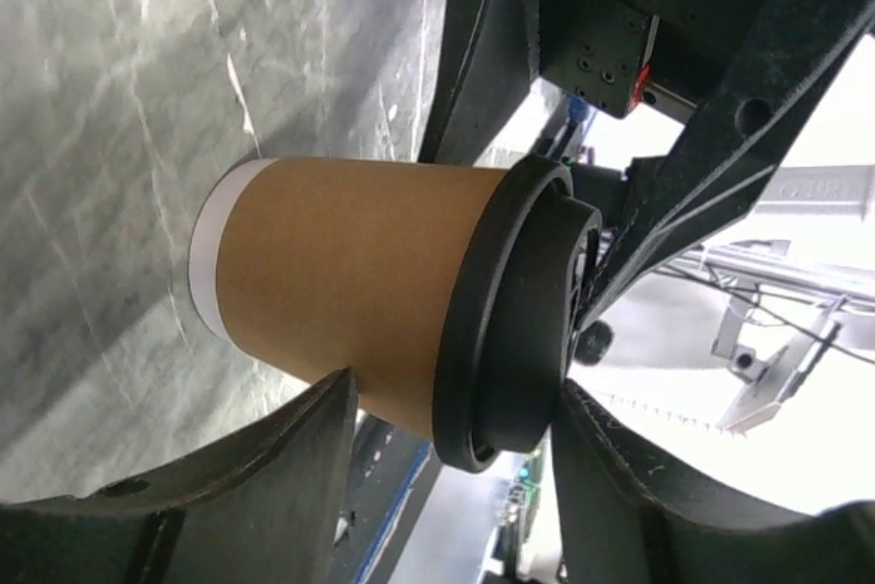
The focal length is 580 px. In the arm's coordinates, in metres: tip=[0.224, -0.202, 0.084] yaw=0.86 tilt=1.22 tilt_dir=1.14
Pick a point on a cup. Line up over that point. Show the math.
Cup: pixel (350, 277)
Going straight down, the gripper lands at: (249, 332)
Error right in the image ≈ -0.003 m
Error up in the image ≈ 0.030 m
Image right, in the arm's axes = (cos(yaw), sin(yaw)) = (cos(0.86), sin(0.86)) = (0.652, 0.758)
Image up, in the arm's axes = (-sin(yaw), cos(yaw)) = (-0.758, 0.652)
Move = error right × image right + error up × image up = -0.003 × (0.652, 0.758) + 0.030 × (-0.758, 0.652) = (-0.025, 0.017) m
New position = tip + move = (0.224, -0.202) + (-0.025, 0.017) = (0.199, -0.185) m
Length of the move = √((-0.025)² + 0.017²) = 0.030 m
Lined up before the move (within 0.02 m)? 0.030 ≥ 0.02, so no
